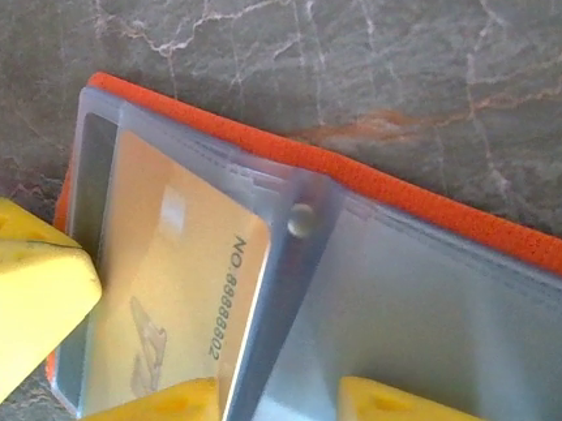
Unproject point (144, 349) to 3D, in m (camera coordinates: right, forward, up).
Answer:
(-0.034, 0.124, -0.034)

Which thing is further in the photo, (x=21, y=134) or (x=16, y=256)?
(x=21, y=134)

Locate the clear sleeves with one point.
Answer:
[483, 308]

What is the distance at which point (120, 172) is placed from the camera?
12.8cm

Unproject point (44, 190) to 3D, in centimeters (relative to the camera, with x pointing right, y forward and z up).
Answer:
(-7.2, 15.5, 0.6)

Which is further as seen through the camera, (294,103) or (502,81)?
(294,103)

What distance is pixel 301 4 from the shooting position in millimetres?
101

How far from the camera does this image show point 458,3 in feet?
0.28

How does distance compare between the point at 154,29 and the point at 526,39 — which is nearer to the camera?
the point at 526,39

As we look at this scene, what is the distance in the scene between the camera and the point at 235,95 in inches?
4.43

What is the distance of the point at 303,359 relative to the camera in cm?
10.3

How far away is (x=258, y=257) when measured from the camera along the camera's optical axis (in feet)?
0.33

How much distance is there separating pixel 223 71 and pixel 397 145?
0.04 meters

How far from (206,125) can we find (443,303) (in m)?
0.06

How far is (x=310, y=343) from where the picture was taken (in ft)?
0.33

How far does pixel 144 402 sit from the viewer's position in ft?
0.26

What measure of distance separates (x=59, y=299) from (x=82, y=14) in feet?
0.25

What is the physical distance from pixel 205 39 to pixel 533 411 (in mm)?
97
